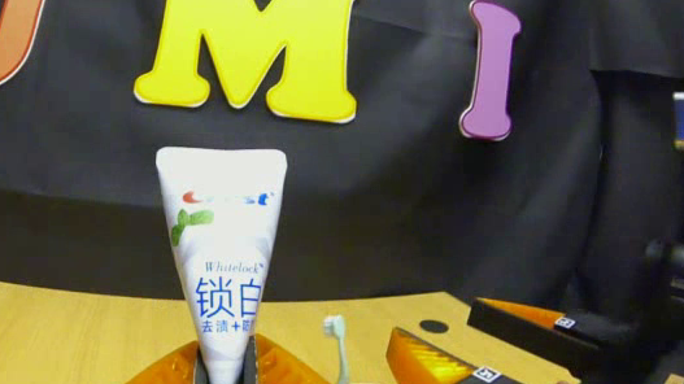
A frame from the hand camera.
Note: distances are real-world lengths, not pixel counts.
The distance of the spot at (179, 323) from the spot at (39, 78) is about 45.2 centimetres.
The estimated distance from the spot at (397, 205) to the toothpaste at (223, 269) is 60.4 centimetres.
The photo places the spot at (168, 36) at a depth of 51.7 centimetres.
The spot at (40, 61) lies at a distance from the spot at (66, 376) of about 48.0 centimetres.
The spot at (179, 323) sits 52.9 centimetres from the camera.
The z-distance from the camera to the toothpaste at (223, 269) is 12.8 centimetres.
